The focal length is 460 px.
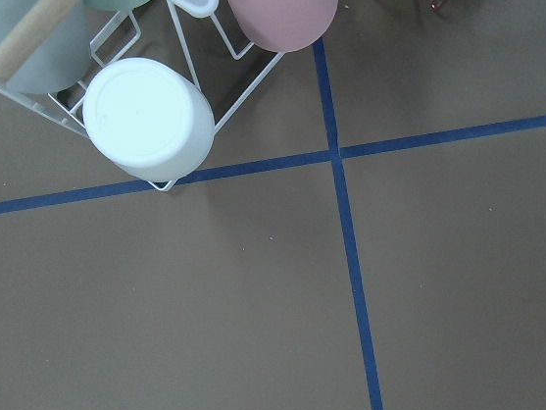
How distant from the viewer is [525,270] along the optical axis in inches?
15.71

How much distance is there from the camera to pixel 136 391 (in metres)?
0.40

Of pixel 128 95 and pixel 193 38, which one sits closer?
pixel 128 95

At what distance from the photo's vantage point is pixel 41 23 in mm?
232

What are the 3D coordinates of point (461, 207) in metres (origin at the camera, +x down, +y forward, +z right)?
(0.002, 0.401, 0.165)

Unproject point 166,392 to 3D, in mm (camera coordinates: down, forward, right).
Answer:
(164, 395, -93)

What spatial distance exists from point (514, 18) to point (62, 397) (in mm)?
521

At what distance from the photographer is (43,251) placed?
1.311 ft

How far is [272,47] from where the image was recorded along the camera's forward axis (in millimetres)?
342

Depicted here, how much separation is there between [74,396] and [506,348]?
37.9 centimetres

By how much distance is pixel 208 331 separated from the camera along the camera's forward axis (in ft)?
1.30

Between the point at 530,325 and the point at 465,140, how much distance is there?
0.17m

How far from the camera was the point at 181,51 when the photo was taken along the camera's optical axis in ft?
1.33

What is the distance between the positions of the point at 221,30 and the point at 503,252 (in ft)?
0.98

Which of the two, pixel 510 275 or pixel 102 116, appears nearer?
pixel 102 116

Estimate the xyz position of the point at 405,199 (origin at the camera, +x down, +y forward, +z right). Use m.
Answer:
(-0.005, 0.402, 0.116)

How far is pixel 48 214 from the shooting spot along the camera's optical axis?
40.1 centimetres

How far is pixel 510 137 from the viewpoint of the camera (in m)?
0.40

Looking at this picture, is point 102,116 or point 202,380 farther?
point 202,380

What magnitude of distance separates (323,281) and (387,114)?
157 mm

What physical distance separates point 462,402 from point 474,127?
0.24 m
